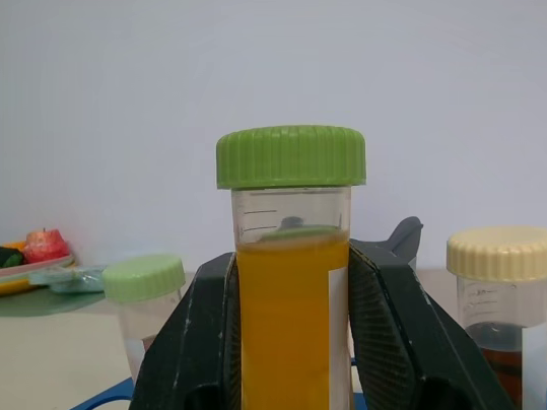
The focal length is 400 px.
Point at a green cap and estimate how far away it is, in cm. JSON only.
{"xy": [284, 154], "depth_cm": 7.7}
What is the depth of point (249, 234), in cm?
8.6
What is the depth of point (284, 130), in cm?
7.7
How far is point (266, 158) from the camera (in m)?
0.078
